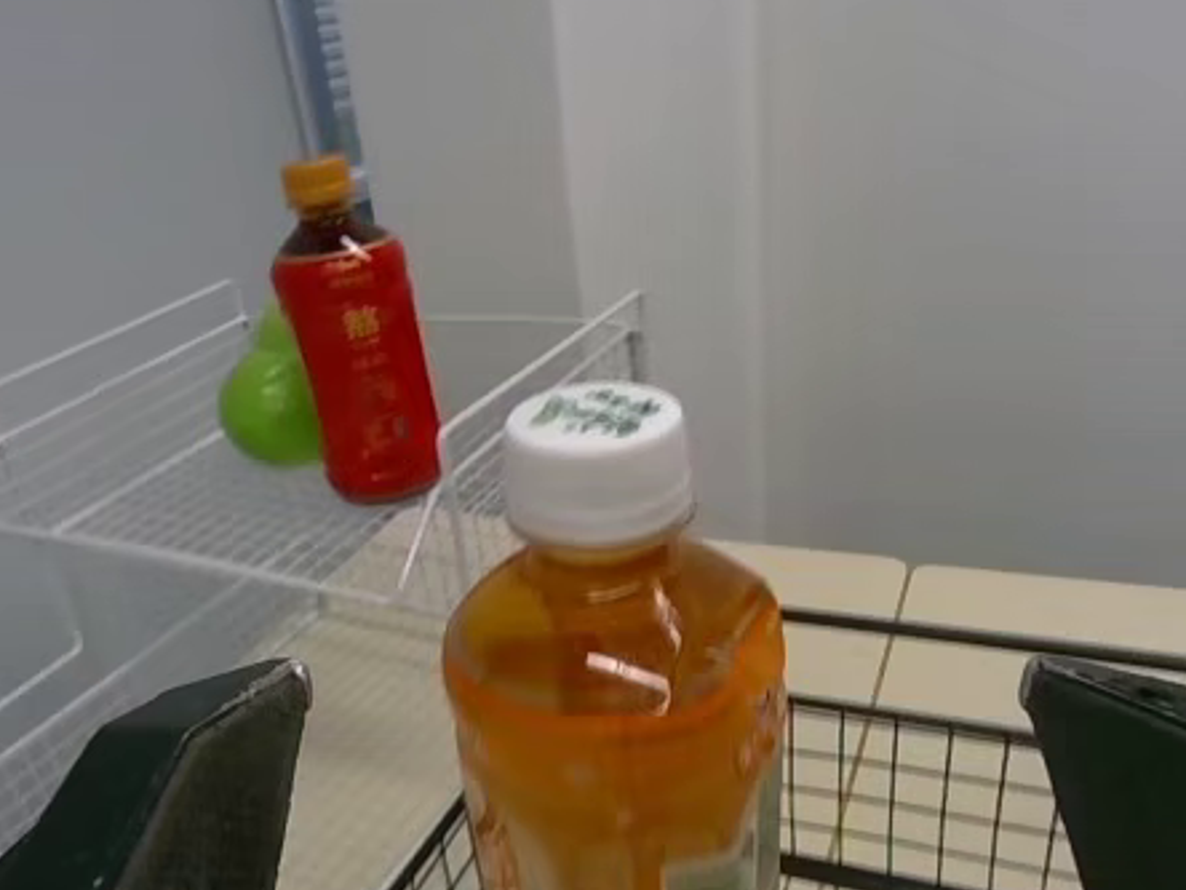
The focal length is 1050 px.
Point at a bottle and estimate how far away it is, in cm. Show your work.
Location: (613, 661)
Edge pixels: (460, 756), (778, 756)
Span in the image = 778 − 460 = 318 px
True span ≈ 5.5 cm
Depth = focal length × true span ÷ span in the image = 1050 × 5.5 ÷ 318 = 18.2 cm
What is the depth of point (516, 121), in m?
0.816
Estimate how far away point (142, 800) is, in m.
0.068
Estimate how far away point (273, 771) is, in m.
0.090
